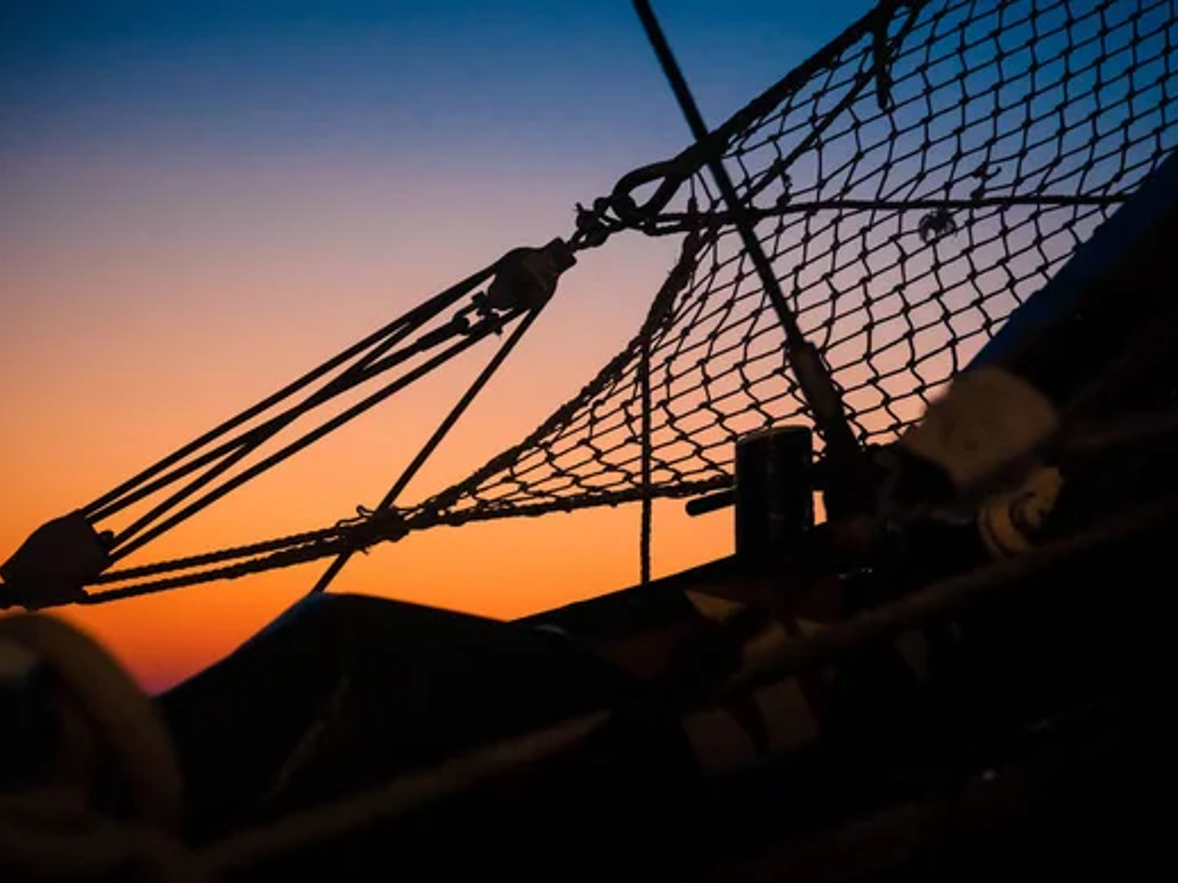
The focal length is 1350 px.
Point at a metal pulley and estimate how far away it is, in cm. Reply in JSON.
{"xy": [55, 564], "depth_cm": 225.9}
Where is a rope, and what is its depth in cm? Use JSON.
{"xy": [645, 473], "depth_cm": 250.0}
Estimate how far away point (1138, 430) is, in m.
1.22
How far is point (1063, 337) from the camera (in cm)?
143.8
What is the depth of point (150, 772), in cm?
107.9
